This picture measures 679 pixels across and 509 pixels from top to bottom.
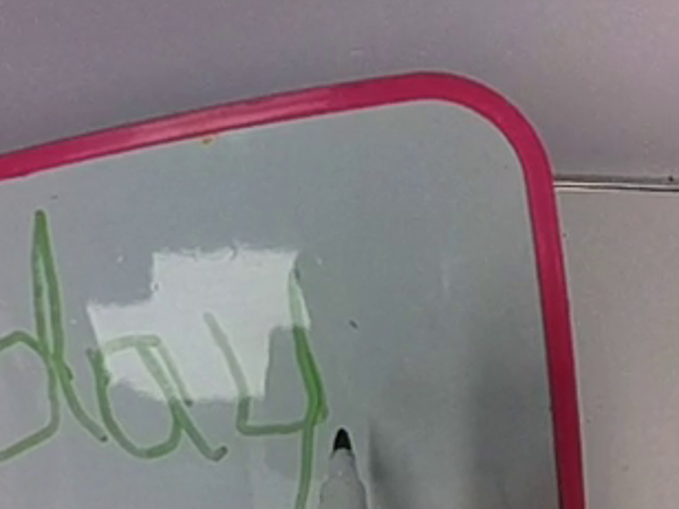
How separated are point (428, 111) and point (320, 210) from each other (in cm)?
3.0

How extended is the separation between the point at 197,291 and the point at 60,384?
0.04m

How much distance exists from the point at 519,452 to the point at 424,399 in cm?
2.4

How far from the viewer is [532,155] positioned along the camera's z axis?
154 millimetres

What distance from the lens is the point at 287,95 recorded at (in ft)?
0.52

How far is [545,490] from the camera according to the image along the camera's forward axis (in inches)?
6.21

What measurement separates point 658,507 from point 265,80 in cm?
40.9

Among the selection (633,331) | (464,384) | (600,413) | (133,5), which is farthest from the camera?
(133,5)

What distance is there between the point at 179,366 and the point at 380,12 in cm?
40.1

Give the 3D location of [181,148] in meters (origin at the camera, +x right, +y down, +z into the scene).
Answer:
(-0.033, -0.023, 0.159)

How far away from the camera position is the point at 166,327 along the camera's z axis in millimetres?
162

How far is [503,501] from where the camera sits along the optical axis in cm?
15.8

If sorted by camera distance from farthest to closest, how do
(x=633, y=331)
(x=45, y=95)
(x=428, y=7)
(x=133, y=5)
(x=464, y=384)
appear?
(x=45, y=95)
(x=133, y=5)
(x=428, y=7)
(x=633, y=331)
(x=464, y=384)

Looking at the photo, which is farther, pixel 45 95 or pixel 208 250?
pixel 45 95

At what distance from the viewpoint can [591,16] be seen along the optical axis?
0.47 m

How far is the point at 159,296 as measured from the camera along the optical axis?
0.16 meters

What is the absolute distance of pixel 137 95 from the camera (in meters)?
0.61

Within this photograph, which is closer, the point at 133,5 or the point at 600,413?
the point at 600,413

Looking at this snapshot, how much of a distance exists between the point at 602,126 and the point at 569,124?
24mm

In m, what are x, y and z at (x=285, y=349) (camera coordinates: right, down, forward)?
(-0.012, 0.020, 0.160)

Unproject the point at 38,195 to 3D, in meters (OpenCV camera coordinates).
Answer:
(-0.067, -0.014, 0.162)

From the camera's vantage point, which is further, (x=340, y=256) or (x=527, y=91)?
(x=527, y=91)

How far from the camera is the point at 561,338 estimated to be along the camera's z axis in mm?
156
